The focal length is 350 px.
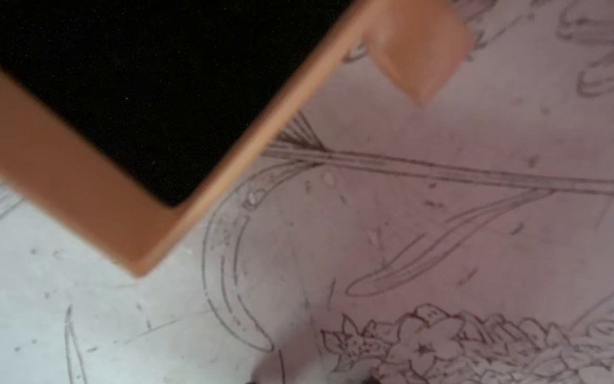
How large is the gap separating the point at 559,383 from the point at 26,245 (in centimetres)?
13.5

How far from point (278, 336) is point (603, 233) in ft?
0.25

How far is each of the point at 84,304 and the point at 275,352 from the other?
49mm

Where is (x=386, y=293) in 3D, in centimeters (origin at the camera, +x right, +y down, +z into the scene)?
(1.9, 2.2, 8.3)

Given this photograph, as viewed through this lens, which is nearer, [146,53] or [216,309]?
[146,53]

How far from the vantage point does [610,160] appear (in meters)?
0.07

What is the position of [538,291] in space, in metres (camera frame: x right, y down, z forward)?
(0.053, 0.021, 0.081)

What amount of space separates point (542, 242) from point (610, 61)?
34mm

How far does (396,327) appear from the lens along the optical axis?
8.6 centimetres

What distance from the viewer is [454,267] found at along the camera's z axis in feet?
0.26

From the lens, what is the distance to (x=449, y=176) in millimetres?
72

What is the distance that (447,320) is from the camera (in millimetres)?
85

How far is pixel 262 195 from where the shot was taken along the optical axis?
0.247 feet

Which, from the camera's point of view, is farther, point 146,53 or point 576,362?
point 576,362

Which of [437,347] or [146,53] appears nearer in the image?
[146,53]

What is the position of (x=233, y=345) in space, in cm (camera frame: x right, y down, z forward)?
(-1.9, 3.7, 9.1)

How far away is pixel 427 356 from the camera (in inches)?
3.52

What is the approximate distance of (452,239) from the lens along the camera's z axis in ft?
0.25

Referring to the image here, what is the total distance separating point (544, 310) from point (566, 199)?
0.089ft

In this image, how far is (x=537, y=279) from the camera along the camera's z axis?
3.14 inches
